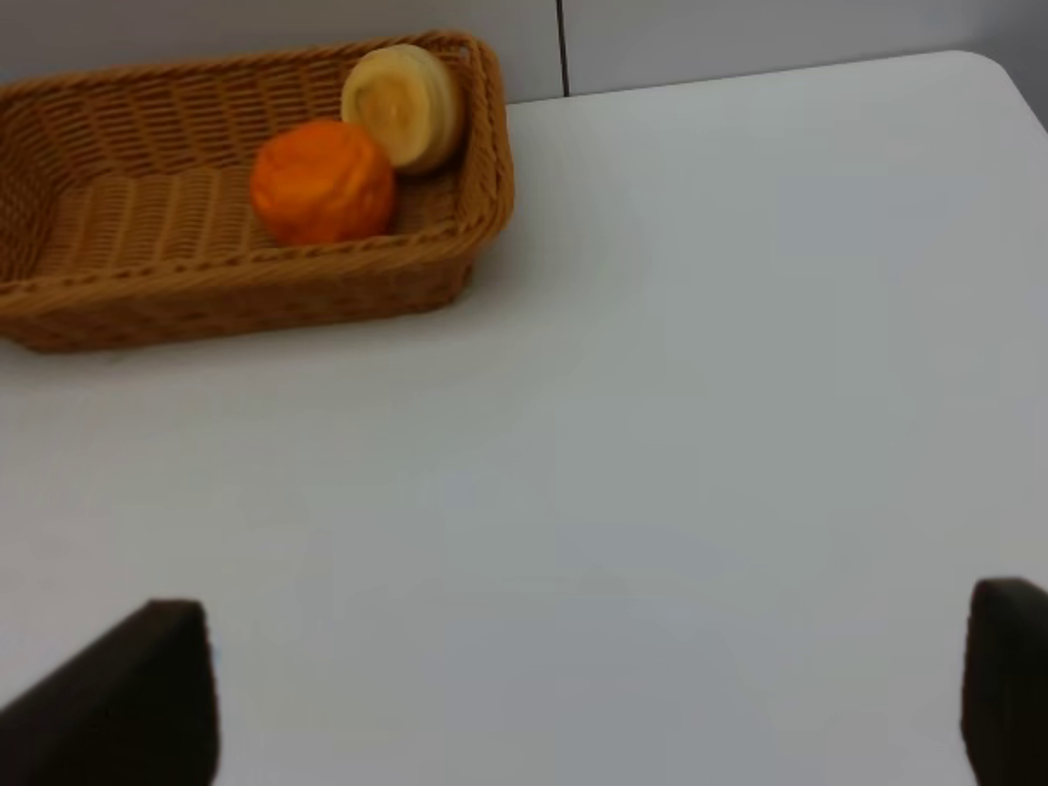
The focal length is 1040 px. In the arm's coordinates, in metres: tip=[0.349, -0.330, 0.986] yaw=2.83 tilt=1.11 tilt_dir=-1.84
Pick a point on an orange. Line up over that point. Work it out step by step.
Orange: pixel (321, 179)
Going straight down, the gripper lands: below the image
Offset right in the image ≈ -0.139 m
Offset up in the image ≈ 0.367 m
Image right, in the arm's axes = (cos(yaw), sin(yaw)) = (cos(2.83), sin(2.83)) = (-0.952, 0.307)
Image up, in the arm's axes = (-sin(yaw), cos(yaw)) = (-0.307, -0.952)
Move = offset right × image right + offset up × image up = -0.139 × (-0.952, 0.307) + 0.367 × (-0.307, -0.952) = (0.020, -0.392) m
New position = tip + move = (0.349, -0.330) + (0.020, -0.392) = (0.369, -0.722) m
Length of the move = √(0.020² + (-0.392)²) = 0.393 m
Lined up before moving (within 0.02 m)? 0.393 ≥ 0.02, so no
